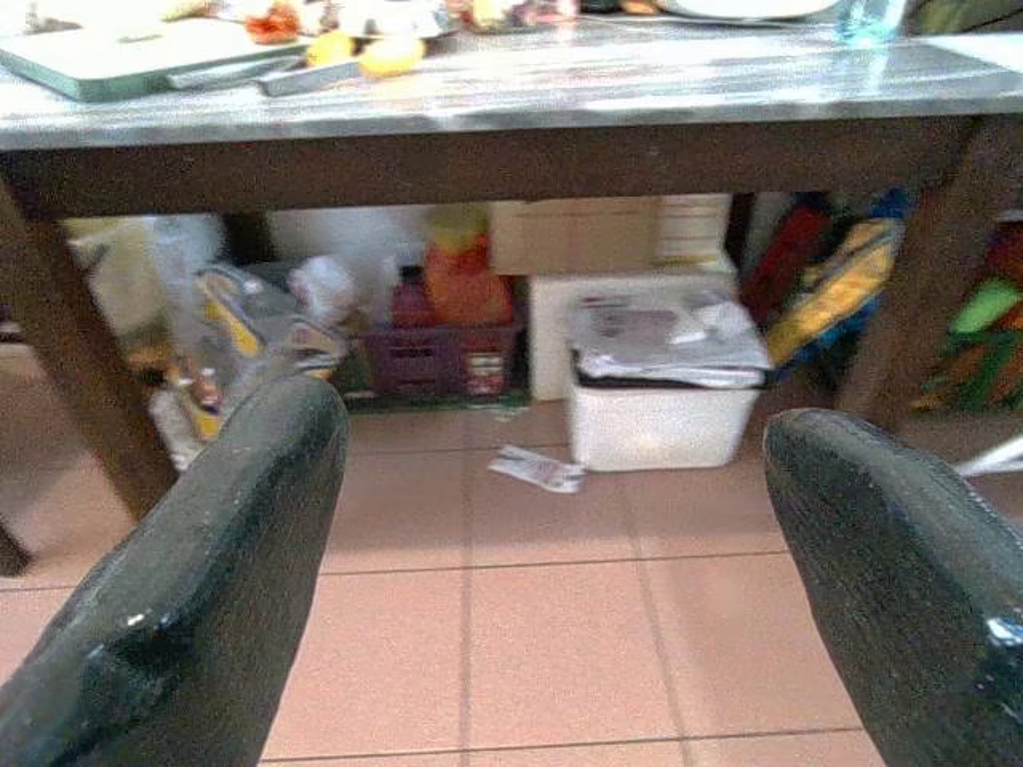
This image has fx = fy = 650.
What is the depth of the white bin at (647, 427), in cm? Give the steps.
Real size ≈ 28.8 cm
Edge pixels: (569, 421), (740, 436)
Apparent size = √((740 − 569)² + (436 − 421)²) = 172 px
Distance from the camera = focal length × real size / apparent size = 650 × 28.8 / 172 = 108.8 cm
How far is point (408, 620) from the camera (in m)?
0.94
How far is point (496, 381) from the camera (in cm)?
130.4
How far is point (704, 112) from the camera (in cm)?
54.3
